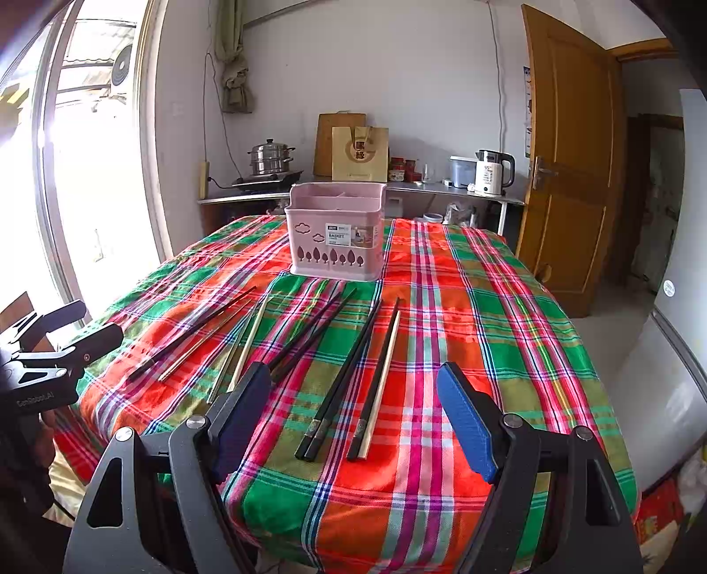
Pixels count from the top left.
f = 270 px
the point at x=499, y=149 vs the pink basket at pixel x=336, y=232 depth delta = 100.3 cm
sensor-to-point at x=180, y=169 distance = 120.8 cm
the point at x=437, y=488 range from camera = 14.9 cm
